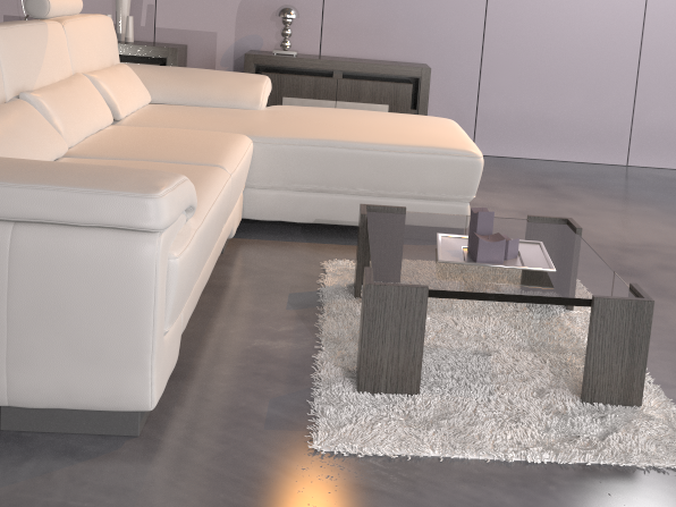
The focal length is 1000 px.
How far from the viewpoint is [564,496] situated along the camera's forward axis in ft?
6.66

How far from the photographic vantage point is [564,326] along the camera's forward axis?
3.02 meters

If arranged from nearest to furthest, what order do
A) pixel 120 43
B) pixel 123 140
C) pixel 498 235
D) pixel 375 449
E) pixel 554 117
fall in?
pixel 375 449
pixel 498 235
pixel 123 140
pixel 120 43
pixel 554 117

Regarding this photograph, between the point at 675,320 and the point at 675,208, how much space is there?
78.6 inches

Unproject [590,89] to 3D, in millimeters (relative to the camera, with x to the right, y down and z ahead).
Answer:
(1584, -1028, 6151)

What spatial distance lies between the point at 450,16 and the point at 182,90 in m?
2.26

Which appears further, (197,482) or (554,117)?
(554,117)

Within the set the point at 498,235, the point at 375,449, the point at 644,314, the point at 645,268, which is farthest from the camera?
the point at 645,268

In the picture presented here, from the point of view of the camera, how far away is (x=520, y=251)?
2780 millimetres

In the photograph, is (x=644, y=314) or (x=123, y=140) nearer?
(x=644, y=314)

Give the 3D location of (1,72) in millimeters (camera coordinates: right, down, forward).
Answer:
(-998, -543, 3049)

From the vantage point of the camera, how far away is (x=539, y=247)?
2.80m

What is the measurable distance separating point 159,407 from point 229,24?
4119 mm

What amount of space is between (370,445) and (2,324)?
0.79 m

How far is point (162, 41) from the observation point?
6.10 metres

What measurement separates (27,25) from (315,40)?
9.74 ft

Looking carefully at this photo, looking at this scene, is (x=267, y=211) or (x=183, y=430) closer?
(x=183, y=430)

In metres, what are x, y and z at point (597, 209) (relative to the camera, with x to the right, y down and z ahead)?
(1.27, -0.21, 4.86)

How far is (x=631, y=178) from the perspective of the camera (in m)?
5.82

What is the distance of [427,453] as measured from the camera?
2.17m

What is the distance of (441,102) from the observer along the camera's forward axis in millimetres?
6181

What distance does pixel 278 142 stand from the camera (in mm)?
3818

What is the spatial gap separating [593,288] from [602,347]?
0.16 m
